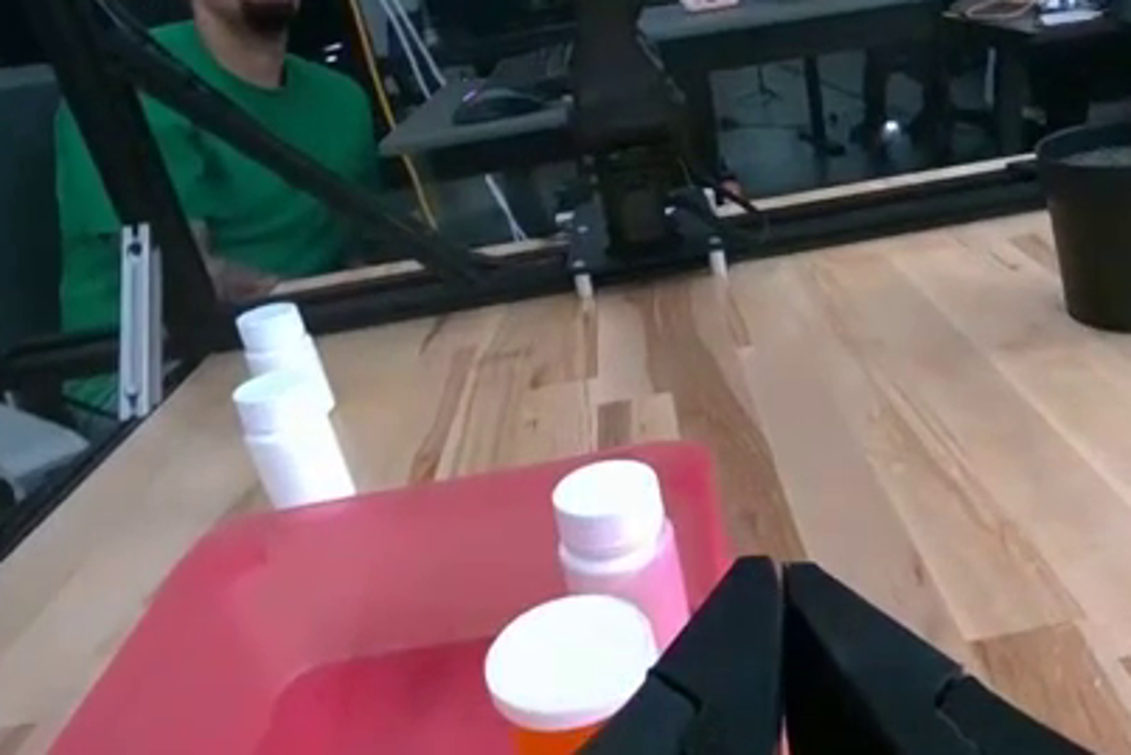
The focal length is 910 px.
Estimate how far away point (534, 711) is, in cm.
22.8
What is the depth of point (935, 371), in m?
0.520
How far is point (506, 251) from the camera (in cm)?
81.3
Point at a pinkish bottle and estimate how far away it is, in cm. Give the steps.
Pixel: (616, 534)
Opposite edges: (564, 569), (674, 547)
Apparent size = √((674 − 564)² + (569 − 547)²) = 112 px
Physical size ≈ 3.9 cm
Depth = focal length × physical size / apparent size = 910 × 3.9 / 112 = 31.7 cm
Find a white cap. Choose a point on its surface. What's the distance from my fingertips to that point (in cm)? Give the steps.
Where the fingertips would meet: at (792, 598), depth ≈ 10.9 cm
White cap: at (571, 658), depth ≈ 24.0 cm
Forward = object depth − fingertip depth = 24.0 − 10.9 = 13.1 cm
Right of the fingertips ≈ -4.6 cm
Down from the fingertips ≈ 3.8 cm
Total distance = √(forward² + right² + down²) = √(13.1² + (-4.6)² + 3.8²) = 14.4 cm
